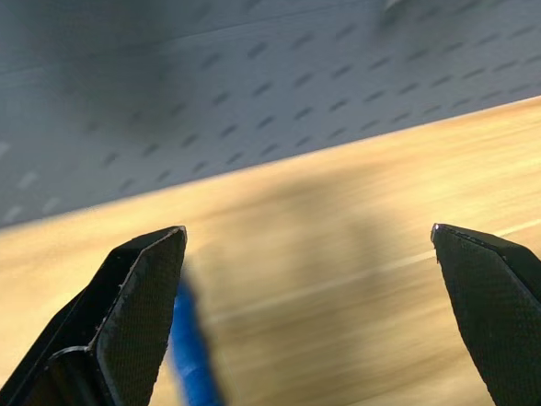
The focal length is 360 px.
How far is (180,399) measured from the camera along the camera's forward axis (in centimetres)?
18.0

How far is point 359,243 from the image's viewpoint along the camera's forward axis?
0.733ft

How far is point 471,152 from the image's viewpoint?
25.8 centimetres

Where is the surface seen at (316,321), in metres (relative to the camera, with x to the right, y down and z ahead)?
(0.025, 0.066, 0.200)

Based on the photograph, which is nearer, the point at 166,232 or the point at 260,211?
the point at 166,232

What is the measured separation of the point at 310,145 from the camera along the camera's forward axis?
0.26 metres

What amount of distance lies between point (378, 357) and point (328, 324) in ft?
0.10

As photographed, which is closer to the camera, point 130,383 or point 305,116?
point 130,383

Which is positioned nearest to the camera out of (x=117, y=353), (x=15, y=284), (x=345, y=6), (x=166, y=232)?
(x=117, y=353)

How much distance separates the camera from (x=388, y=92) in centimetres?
23.7

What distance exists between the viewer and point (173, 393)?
182 millimetres

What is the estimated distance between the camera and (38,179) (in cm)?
22.3

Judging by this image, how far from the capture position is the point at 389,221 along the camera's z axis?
231mm

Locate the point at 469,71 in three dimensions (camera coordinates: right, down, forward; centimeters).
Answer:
(13.3, -8.8, 24.0)

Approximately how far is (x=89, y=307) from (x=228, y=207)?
18.2 centimetres

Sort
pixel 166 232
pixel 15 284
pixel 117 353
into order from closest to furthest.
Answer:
pixel 117 353
pixel 166 232
pixel 15 284

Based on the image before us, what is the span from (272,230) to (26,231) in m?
0.17

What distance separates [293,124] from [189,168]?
0.08 metres

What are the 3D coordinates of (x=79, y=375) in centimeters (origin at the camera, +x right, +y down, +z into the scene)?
(-3.1, 2.8, 5.7)

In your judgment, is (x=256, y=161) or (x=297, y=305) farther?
(x=256, y=161)

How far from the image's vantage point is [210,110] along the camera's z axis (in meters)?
0.21

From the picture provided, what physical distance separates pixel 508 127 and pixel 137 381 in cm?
30.1

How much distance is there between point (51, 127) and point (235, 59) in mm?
107
